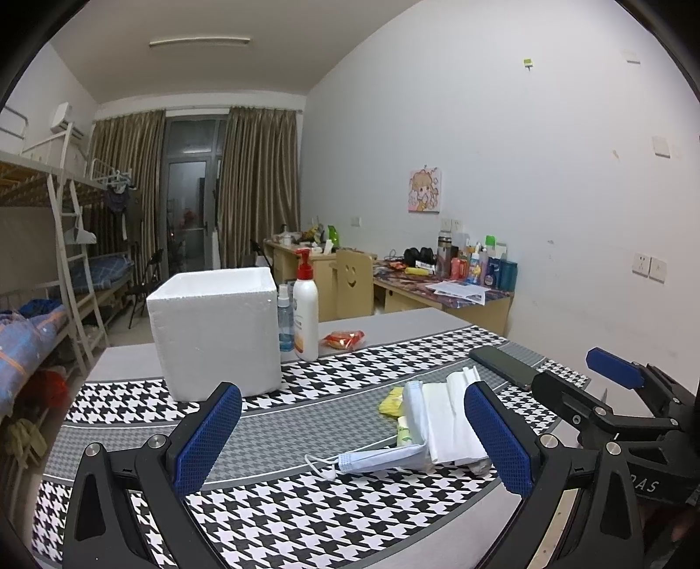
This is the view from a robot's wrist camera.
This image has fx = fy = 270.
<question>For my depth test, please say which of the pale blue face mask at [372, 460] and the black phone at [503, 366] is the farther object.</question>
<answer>The black phone.</answer>
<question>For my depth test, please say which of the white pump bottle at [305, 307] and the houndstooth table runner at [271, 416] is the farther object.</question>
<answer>The white pump bottle.</answer>
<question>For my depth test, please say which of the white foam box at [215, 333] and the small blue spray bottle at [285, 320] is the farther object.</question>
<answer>The small blue spray bottle.</answer>
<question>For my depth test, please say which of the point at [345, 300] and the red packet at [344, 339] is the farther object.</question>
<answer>The point at [345, 300].</answer>
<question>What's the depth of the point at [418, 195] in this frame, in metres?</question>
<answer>1.663 metres.</answer>
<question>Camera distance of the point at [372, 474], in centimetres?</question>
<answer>24.1 centimetres.</answer>
